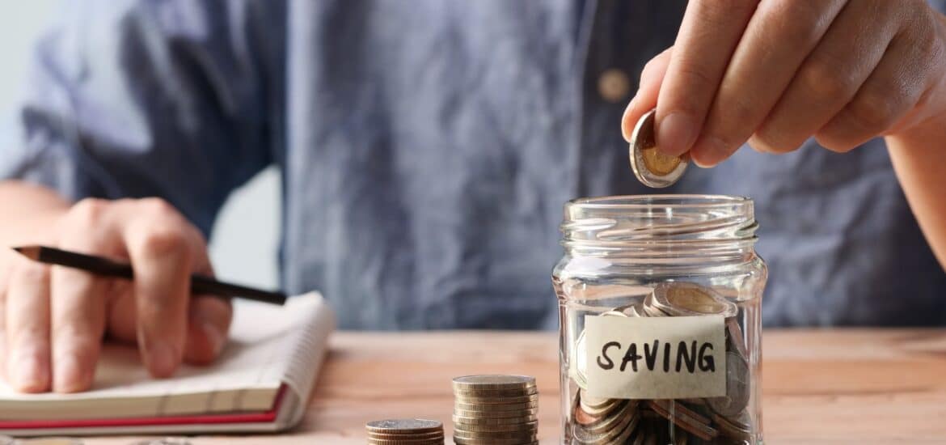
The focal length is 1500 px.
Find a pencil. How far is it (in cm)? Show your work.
Position in the image: (128, 273)
Endpoints: (13, 249), (284, 300)
Span in pixels = √((284 - 13)² + (300 - 249)²) = 276 px
Actual span ≈ 11.5 cm
Depth = focal length × actual span / span in pixels = 1500 × 11.5 / 276 = 62.5 cm
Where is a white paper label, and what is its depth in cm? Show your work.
Position in the image: (655, 357)
Endpoints: (579, 359), (724, 357)
Span in pixels = √((724 - 579)² + (359 - 357)²) = 145 px
Actual span ≈ 4.4 cm
Depth = focal length × actual span / span in pixels = 1500 × 4.4 / 145 = 45.5 cm
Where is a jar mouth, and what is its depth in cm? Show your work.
Position in the image: (657, 222)
Endpoints: (563, 223), (754, 220)
Span in pixels = √((754 - 563)² + (223 - 220)²) = 191 px
Actual span ≈ 6.1 cm
Depth = focal length × actual span / span in pixels = 1500 × 6.1 / 191 = 47.9 cm
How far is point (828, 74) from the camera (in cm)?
46.8
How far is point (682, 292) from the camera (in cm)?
46.5
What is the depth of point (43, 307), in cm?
61.6
